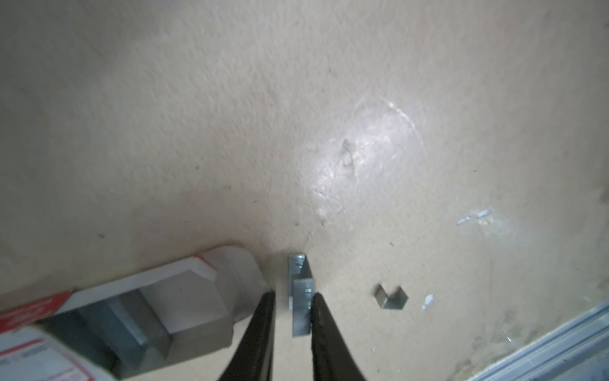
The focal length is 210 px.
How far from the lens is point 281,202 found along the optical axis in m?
0.078

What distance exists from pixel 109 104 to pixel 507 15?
122 mm

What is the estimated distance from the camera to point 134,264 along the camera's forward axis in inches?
3.07

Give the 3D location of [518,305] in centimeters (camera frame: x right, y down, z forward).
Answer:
(14.0, 7.0, 13.1)

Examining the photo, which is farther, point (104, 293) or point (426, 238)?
point (426, 238)

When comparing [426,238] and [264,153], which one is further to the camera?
[426,238]

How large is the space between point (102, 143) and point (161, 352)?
7.8 centimetres

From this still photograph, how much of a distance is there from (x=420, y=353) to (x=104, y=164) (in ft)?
0.613

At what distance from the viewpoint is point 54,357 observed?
0.071 metres

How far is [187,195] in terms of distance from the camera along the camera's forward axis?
0.072m

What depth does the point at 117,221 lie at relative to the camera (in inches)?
2.81

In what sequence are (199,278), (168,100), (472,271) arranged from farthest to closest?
(472,271) → (199,278) → (168,100)

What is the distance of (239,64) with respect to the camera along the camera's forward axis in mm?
60

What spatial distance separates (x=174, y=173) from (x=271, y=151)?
0.103 ft

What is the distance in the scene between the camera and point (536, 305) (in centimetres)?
13.5

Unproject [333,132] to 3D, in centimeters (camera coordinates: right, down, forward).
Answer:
(1.4, -1.6, 7.2)

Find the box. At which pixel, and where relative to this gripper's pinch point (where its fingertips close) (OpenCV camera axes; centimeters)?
(148, 297), offset (-5.5, -0.9, -1.1)

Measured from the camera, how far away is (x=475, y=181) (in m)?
0.090
